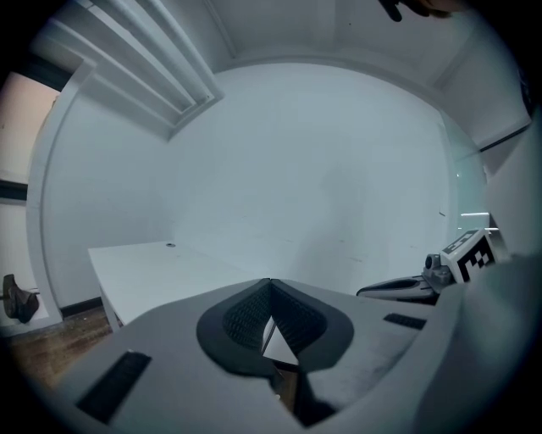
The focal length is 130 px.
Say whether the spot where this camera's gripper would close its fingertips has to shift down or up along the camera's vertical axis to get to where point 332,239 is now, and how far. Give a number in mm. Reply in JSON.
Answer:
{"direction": "down", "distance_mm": 69}

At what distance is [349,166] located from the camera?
0.633 m

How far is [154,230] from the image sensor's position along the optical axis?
35.66 inches

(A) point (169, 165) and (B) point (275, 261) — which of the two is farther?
(A) point (169, 165)

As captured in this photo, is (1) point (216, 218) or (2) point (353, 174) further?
(1) point (216, 218)

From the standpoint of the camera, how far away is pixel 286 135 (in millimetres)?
712

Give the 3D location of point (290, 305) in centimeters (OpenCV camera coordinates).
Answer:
(1.4, 6.3, 7.9)

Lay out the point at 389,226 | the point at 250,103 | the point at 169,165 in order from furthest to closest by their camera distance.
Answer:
the point at 169,165 → the point at 250,103 → the point at 389,226

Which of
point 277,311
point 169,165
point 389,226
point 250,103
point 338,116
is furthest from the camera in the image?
point 169,165

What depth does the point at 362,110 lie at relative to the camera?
24.32 inches

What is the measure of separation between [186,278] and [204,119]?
1.174 metres

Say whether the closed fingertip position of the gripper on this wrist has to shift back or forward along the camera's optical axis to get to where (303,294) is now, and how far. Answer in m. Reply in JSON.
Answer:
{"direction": "back", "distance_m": 0.029}

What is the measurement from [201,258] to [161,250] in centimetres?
26.6

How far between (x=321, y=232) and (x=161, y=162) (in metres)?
1.464

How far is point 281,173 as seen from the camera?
2.321 ft

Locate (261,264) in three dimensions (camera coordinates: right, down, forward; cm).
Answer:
(-6.0, 27.3, 70.9)

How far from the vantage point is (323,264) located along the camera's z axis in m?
0.644

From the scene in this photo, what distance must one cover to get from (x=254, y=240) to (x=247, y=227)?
0.084 metres

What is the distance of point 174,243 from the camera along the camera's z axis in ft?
2.591

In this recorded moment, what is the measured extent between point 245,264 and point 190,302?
71.2 centimetres

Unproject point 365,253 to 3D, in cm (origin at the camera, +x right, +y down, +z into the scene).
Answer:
(51.7, 20.1, 60.0)

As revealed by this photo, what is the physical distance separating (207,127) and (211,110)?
7.78 inches

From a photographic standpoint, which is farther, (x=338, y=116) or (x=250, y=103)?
(x=250, y=103)

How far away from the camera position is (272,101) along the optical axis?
744 millimetres

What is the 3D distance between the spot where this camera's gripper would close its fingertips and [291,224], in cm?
58.4

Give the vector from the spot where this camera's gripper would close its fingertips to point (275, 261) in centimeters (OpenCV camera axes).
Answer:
(1.4, 19.8, 58.4)

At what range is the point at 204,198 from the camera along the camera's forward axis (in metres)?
0.802
